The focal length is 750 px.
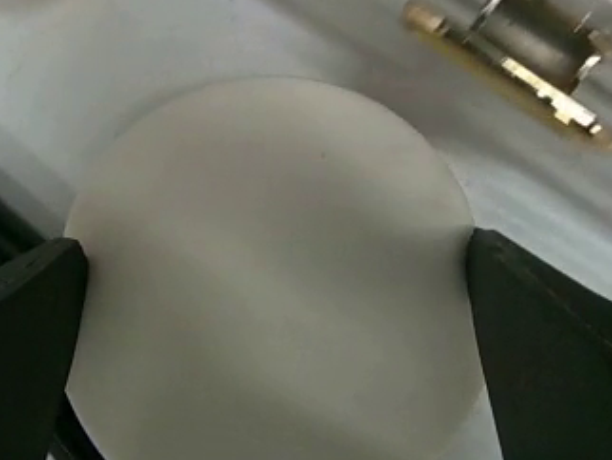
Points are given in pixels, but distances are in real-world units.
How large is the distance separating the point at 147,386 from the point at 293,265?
0.118 feet

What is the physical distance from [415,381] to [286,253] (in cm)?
3.4

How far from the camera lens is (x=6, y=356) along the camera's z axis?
112mm

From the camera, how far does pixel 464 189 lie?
0.513 ft

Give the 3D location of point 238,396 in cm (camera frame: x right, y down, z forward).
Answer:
(-1.3, 3.1, 14.4)

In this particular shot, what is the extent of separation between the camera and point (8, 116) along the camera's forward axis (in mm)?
165

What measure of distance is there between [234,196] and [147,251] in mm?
20

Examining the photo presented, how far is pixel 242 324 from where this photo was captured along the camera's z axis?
5.64 inches

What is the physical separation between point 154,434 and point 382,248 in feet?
0.181

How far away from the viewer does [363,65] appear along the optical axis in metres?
0.155

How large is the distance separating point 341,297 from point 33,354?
5.5 centimetres

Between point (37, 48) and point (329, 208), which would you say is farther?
point (37, 48)

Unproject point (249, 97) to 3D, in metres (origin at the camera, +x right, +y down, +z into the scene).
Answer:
(-0.010, -0.025, 0.139)

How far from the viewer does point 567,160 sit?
0.502 feet

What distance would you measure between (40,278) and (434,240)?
0.230 ft

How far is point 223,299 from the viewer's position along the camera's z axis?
0.143 metres

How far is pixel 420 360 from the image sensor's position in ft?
0.470

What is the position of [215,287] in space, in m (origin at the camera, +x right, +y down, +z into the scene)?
(-0.017, 0.011, 0.143)

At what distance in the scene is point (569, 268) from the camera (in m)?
0.157

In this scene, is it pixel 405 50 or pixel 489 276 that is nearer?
pixel 489 276
